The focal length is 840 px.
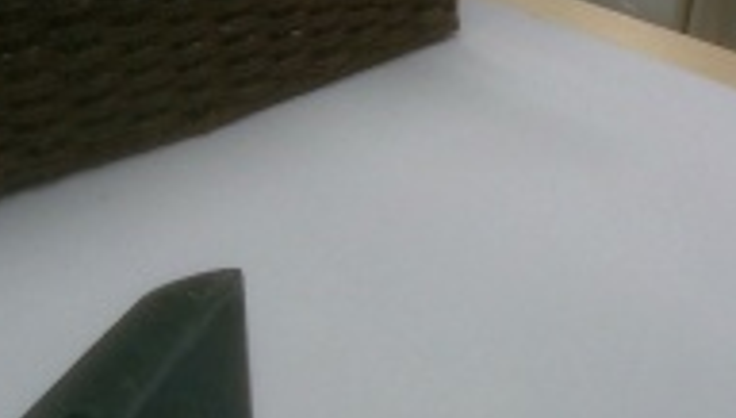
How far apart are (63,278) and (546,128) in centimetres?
23.5

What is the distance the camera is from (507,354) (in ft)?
0.937

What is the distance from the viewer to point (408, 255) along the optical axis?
336mm

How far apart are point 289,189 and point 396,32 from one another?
15.0 cm

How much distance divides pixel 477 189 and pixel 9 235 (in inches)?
7.75

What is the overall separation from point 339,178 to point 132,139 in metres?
0.098

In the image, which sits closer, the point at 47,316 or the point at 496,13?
the point at 47,316

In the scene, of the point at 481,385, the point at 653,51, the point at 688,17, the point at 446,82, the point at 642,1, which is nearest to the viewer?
the point at 481,385

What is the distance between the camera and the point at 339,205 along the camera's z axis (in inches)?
14.49

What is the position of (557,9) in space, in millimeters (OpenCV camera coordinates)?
(141, -147, 615)

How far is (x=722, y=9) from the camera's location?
182.4 cm

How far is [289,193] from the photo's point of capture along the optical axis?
37.7cm

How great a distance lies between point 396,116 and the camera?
435mm

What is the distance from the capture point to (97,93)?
1.254ft

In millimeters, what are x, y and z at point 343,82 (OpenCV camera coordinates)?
(-12, -69, 471)

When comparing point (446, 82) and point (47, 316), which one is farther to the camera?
point (446, 82)

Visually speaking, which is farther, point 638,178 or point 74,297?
point 638,178

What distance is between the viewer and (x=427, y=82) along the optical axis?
0.468 m

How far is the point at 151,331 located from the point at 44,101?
1.021 feet

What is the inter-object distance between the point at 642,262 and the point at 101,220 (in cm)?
22.5

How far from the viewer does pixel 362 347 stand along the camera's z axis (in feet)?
0.957

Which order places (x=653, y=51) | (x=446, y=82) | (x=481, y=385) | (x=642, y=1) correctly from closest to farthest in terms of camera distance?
(x=481, y=385), (x=446, y=82), (x=653, y=51), (x=642, y=1)

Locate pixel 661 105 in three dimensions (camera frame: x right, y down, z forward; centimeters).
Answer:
(15.8, -5.6, 43.8)
